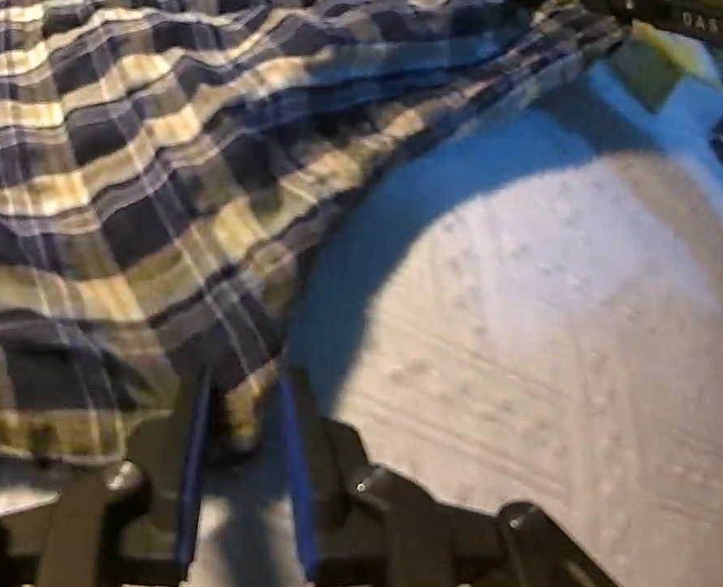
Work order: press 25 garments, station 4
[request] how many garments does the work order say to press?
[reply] 25 garments
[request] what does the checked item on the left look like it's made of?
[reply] It looks like soft woven fabric.
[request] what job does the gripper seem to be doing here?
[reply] It seems to be handling a plaid cloth item, maybe spreading or folding it.
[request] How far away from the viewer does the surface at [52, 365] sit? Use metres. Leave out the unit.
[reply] 0.105
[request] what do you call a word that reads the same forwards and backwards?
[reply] A palindrome
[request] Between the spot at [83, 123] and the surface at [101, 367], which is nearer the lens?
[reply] surface at [101, 367]
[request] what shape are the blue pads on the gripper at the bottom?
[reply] They look like long, narrow strips.
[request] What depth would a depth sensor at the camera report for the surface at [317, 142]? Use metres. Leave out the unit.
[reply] 0.174
